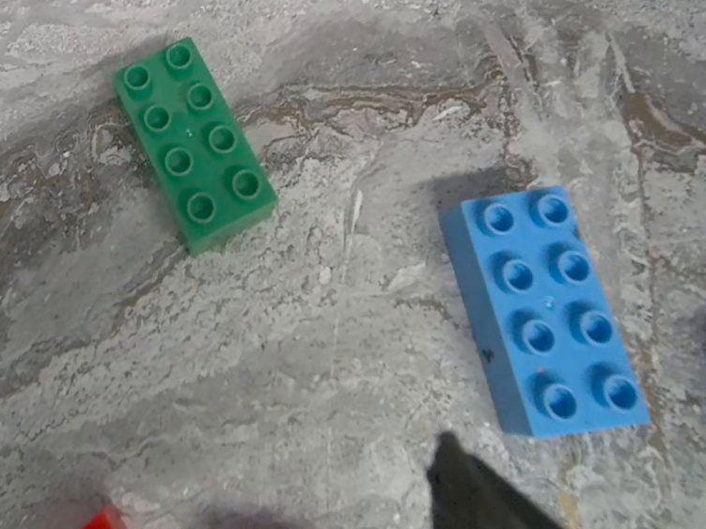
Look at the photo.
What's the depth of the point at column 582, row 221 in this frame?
Roughly 24.7cm
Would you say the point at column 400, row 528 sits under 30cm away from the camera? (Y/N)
Y
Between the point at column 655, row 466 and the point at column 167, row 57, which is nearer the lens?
The point at column 167, row 57
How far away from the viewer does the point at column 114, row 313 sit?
Roughly 20.5cm
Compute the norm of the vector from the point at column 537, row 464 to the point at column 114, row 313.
Roughly 13.4cm
